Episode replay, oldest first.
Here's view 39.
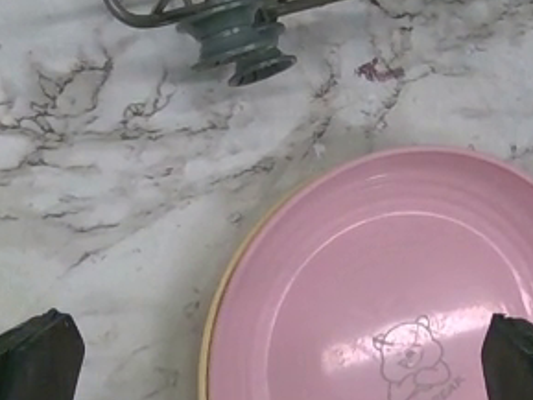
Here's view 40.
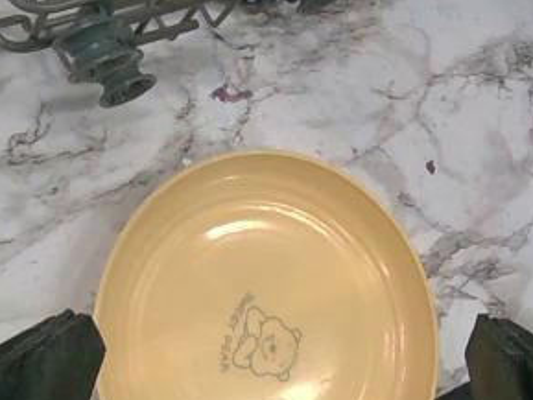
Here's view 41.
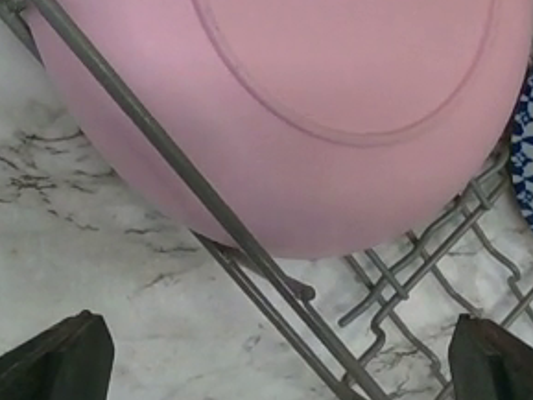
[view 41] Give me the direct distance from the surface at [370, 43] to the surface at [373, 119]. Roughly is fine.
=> Around 24 mm.
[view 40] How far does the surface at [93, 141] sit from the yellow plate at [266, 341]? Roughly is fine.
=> Around 138 mm.
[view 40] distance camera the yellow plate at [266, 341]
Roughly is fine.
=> Around 388 mm.
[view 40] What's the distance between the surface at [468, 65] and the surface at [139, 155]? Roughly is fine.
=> Around 261 mm.
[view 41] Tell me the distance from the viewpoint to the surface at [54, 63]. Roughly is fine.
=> Around 208 mm.
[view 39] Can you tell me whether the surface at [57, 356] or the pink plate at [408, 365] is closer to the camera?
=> The surface at [57, 356].
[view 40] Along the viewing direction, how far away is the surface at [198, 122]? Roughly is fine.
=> Around 405 mm.
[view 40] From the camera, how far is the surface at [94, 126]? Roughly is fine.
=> Around 376 mm.
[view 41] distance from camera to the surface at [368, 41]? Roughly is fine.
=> Around 233 mm.
